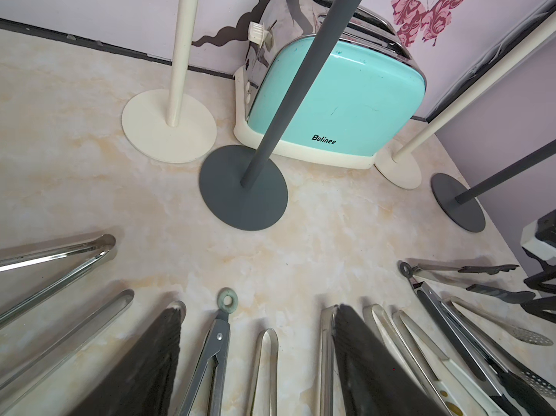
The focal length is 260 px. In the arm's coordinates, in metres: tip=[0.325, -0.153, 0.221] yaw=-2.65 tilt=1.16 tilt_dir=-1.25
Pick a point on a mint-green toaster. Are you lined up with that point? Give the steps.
Mint-green toaster: pixel (362, 99)
Where the gripper would land if it went straight down: (180, 363)
Gap right in the image: about 0.185 m
Gap up in the image: about 0.281 m
Image right, in the arm's axes = (cos(yaw), sin(yaw)) = (cos(-2.65), sin(-2.65)) = (-0.882, -0.472)
Image up, in the arm's axes = (-sin(yaw), cos(yaw)) = (0.472, -0.882)
Move = gap right * image right + gap up * image up = 0.185 * (-0.882, -0.472) + 0.281 * (0.472, -0.882) = (-0.031, -0.335) m
New position = tip + move = (0.325, -0.153) + (-0.031, -0.335) = (0.294, -0.488) m
Length of the move = sqrt((-0.031)^2 + (-0.335)^2) = 0.336 m
Lined up (within 0.02 m)? 0.336 >= 0.02, so no
